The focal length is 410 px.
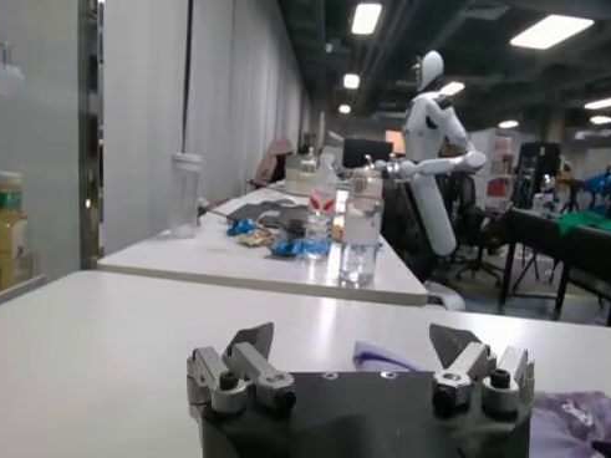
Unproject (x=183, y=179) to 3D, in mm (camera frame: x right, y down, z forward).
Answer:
(-280, -113, 962)

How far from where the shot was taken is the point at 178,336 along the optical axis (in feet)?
1.566

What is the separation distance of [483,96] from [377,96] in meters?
1.531

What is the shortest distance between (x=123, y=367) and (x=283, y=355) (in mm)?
159

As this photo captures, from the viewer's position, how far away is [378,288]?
70.4cm

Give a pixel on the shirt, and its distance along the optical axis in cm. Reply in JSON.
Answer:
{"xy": [382, 359], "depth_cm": 42.7}

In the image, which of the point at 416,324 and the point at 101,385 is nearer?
the point at 101,385

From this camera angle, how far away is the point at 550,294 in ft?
10.069

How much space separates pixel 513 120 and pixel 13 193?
19.537 ft

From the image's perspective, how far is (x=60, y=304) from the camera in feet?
1.770

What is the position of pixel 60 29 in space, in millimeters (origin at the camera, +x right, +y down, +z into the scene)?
(-502, -410, 868)

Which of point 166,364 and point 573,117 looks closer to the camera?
point 166,364

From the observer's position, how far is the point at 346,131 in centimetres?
552.8

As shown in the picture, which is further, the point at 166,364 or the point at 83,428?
the point at 166,364

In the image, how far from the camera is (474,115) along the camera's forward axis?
5.588 meters

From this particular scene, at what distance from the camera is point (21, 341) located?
0.440 meters

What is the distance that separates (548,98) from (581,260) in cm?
411.2

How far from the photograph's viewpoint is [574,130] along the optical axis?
17.011ft
